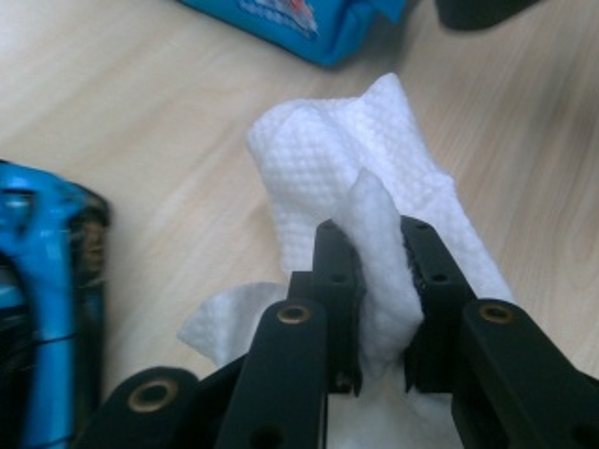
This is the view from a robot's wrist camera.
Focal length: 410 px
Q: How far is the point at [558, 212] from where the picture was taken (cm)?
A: 17.9 cm
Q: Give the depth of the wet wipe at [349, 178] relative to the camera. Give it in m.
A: 0.095 m
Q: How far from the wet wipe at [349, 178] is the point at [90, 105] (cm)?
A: 12.6 cm
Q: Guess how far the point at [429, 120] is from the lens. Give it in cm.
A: 19.1 cm
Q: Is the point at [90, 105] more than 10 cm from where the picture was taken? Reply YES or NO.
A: YES
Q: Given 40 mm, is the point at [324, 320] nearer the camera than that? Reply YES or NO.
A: NO
